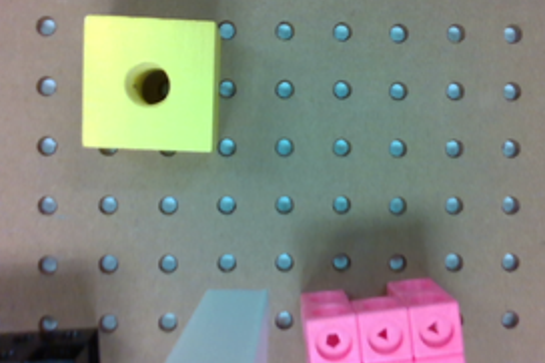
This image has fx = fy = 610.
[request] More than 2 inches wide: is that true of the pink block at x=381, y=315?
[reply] Nope
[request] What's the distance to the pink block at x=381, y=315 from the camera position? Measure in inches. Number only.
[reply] 9.3
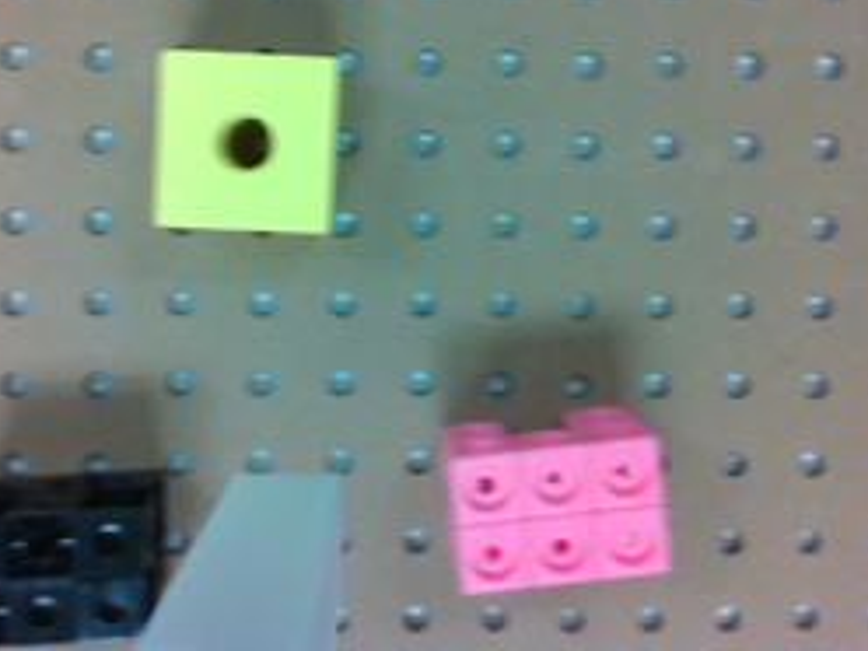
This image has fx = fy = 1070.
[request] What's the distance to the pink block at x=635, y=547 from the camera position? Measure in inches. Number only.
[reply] 12.1
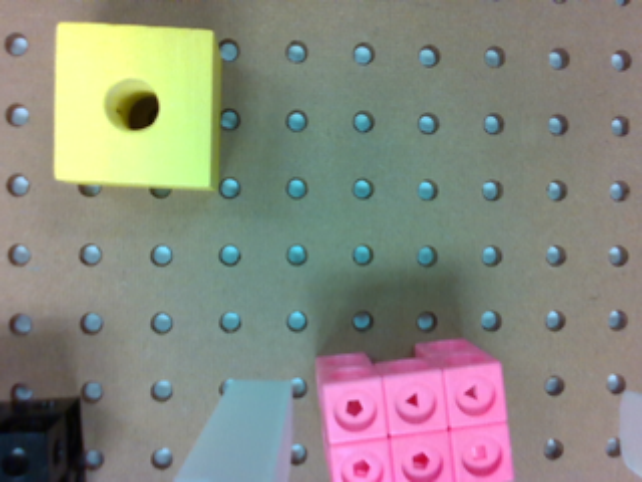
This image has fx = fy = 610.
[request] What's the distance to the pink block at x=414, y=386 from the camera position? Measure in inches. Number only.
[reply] 7.9
